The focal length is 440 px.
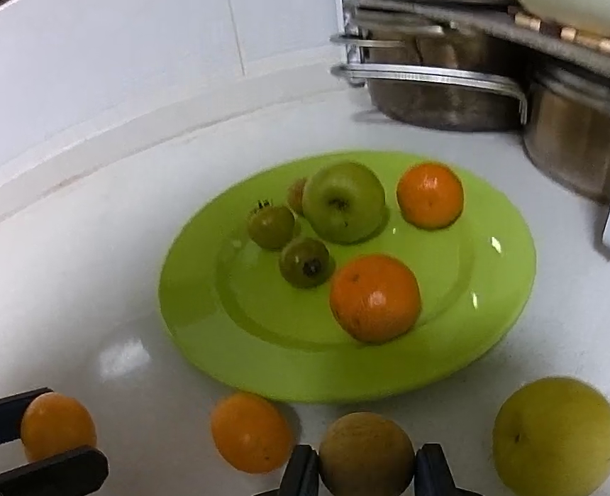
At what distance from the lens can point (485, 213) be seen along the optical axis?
26.0 cm

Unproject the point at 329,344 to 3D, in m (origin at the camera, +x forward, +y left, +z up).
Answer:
(0.211, -0.012, -0.047)

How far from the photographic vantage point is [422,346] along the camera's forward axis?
18.9cm

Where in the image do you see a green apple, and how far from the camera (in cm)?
[344, 201], 25.0 cm

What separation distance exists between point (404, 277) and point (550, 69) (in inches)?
8.70

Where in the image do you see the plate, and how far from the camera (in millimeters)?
[204,306], 241 millimeters

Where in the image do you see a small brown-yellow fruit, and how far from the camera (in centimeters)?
(365, 458), 10.5 centimeters

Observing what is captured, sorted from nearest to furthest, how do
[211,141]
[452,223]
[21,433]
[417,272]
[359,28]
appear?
[21,433]
[417,272]
[452,223]
[359,28]
[211,141]

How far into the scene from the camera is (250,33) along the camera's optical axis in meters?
0.481

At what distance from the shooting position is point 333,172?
10.06 inches

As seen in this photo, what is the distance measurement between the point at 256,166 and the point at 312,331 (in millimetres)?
216

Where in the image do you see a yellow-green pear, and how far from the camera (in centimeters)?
(555, 441), 11.7 centimeters

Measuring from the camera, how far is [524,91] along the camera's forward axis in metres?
0.317

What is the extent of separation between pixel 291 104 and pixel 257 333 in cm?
36.8

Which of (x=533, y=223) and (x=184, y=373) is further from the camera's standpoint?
(x=533, y=223)

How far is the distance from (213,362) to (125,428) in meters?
0.062

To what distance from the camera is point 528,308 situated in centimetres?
21.5

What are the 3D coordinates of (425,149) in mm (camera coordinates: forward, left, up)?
(377, -105, 91)

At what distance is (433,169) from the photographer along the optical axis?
257mm

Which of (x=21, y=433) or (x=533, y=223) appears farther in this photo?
(x=533, y=223)

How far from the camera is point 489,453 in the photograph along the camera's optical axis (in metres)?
0.157
